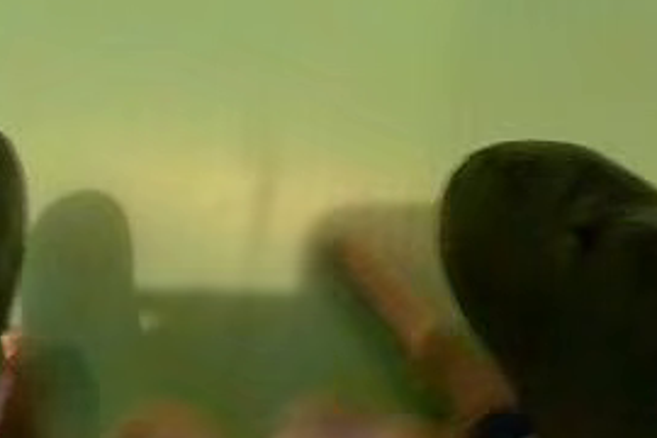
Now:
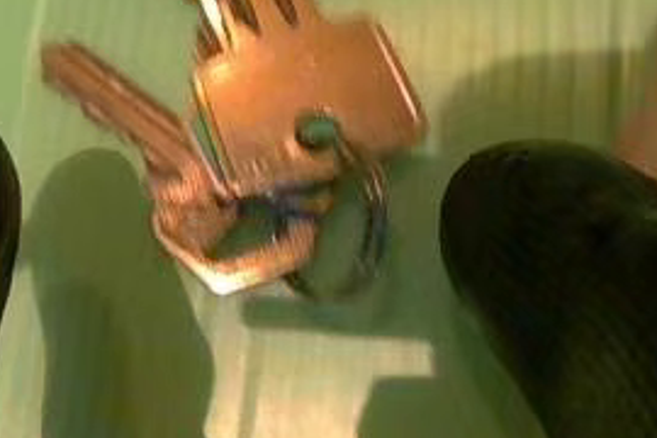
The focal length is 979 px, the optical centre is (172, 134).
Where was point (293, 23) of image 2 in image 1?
out of view
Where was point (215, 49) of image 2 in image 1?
out of view
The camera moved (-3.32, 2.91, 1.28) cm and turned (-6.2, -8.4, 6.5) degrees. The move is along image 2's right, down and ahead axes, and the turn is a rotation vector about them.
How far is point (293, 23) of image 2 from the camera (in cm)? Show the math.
Match in image 1: out of view, so can't triangulate
Estimated depth ≈ 11.8 cm
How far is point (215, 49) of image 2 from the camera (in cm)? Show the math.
Match in image 1: out of view, so can't triangulate
Estimated depth ≈ 12.0 cm
